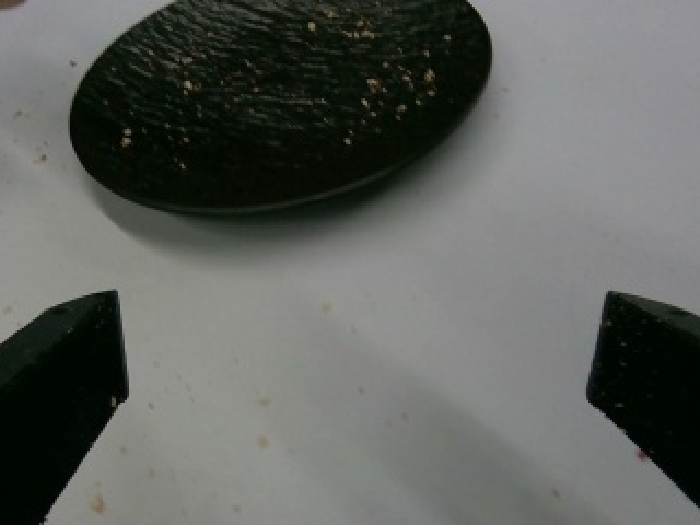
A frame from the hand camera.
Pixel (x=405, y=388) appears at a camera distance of 153 millimetres.
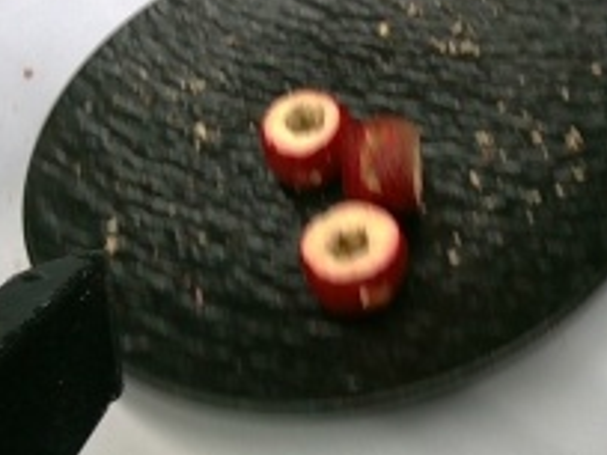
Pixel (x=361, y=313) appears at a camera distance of 174 millimetres.
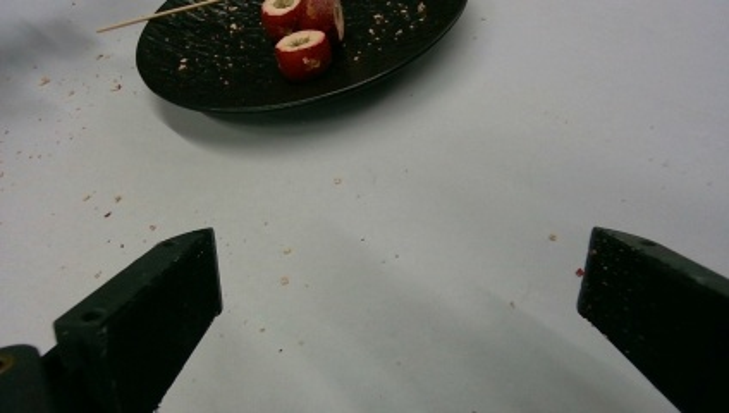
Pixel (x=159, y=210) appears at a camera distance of 179 millimetres.
